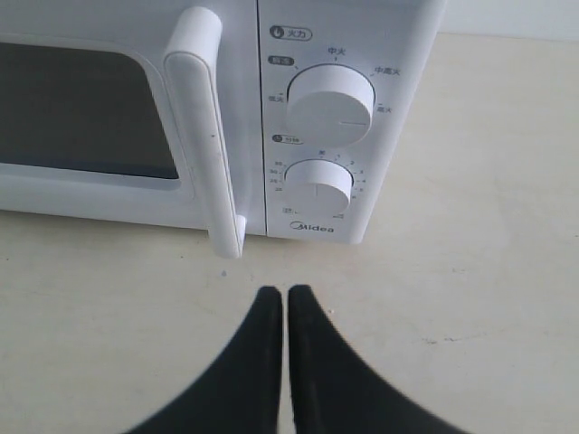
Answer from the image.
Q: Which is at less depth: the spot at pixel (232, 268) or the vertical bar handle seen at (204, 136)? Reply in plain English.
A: Comparing the spot at pixel (232, 268) and the vertical bar handle seen at (204, 136), the smaller distance from the camera belongs to the vertical bar handle seen at (204, 136).
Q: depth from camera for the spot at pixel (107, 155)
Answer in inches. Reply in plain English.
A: From where the picture was taken, the spot at pixel (107, 155) is about 13.2 in away.
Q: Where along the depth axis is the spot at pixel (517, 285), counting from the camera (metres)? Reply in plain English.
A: The spot at pixel (517, 285) lies at roughly 0.388 m from the camera.
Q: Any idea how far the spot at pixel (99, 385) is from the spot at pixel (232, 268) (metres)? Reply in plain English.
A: The direct distance between the spot at pixel (99, 385) and the spot at pixel (232, 268) works out to 0.134 m.
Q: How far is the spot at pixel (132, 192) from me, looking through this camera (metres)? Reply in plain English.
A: From where the picture was taken, the spot at pixel (132, 192) is about 0.349 m away.
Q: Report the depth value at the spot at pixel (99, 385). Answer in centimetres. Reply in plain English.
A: The distance between the lens and the spot at pixel (99, 385) is 33.8 cm.
